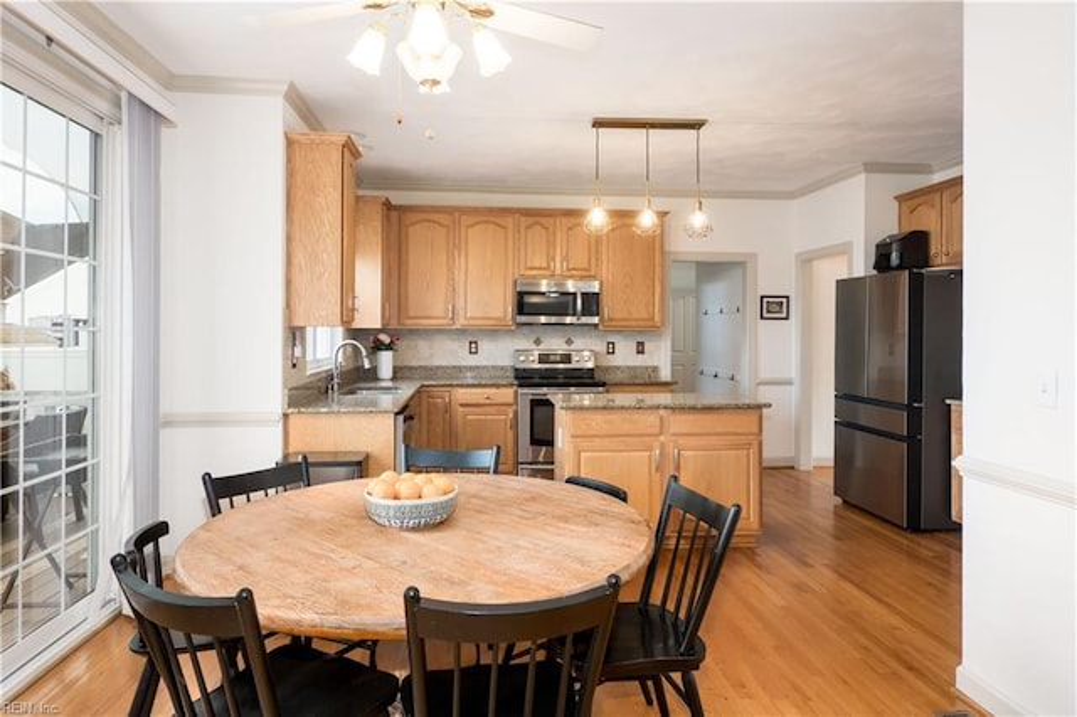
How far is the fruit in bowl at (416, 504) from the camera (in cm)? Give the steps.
Edges: (363, 499), (457, 503)
True size ≈ 25.8 cm
Size in the image = sqrt((457 - 363)^2 + (503 - 499)^2) = 94 px
Focal length ≈ 650 px
Distance = focal length * true size / size in the image = 650 * 25.8 / 94 = 178.4 cm
